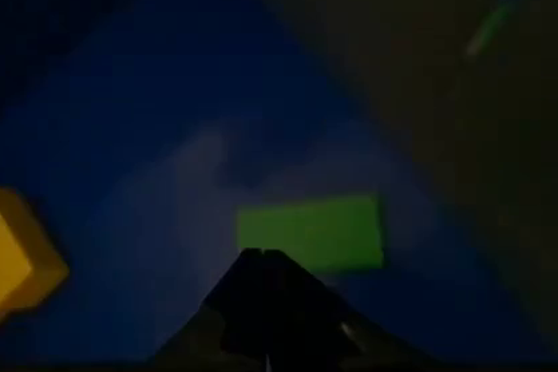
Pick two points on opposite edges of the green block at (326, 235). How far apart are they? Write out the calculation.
True size ≈ 6.1 cm
Endpoints: (237, 244), (383, 230)
Size in the image = sqrt((383 - 237)^2 + (244 - 230)^2) = 147 px
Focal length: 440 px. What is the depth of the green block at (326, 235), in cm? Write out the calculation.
Distance from the camera = focal length * true size / size in the image = 440 * 6.1 / 147 = 18.3 cm
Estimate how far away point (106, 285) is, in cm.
22.0
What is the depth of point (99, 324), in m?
0.216
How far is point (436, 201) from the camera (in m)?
0.184
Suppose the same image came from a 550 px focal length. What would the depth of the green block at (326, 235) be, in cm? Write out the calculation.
Distance from the camera = focal length * true size / size in the image = 550 * 6.1 / 147 = 22.8 cm
